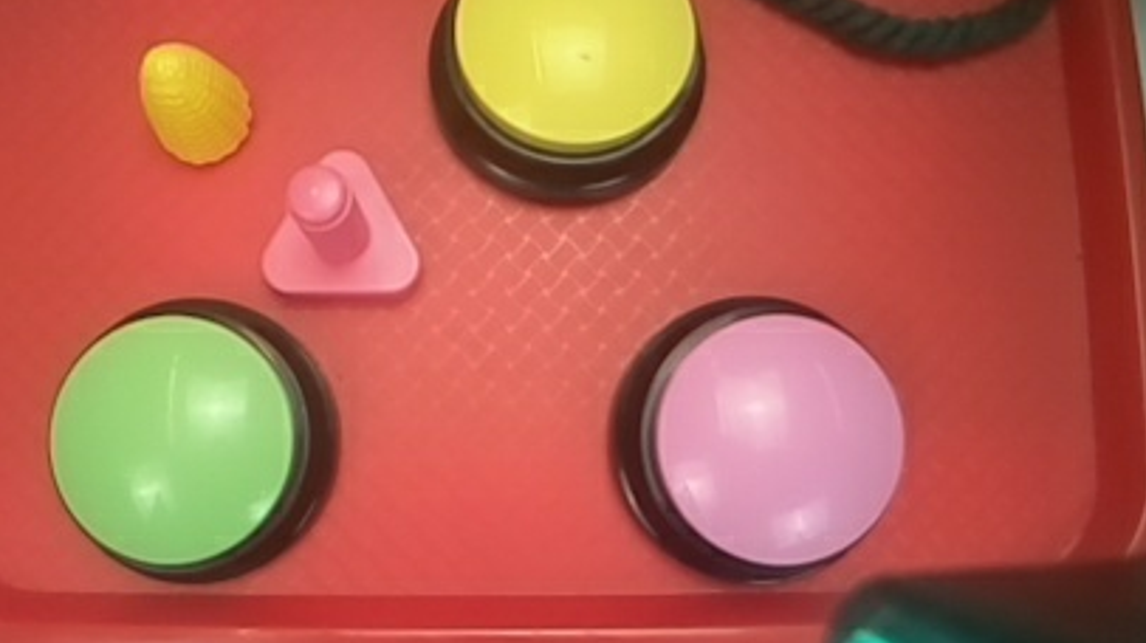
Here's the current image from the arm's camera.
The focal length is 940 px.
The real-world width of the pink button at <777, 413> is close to 7 centimetres.
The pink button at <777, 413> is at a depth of 26 centimetres.
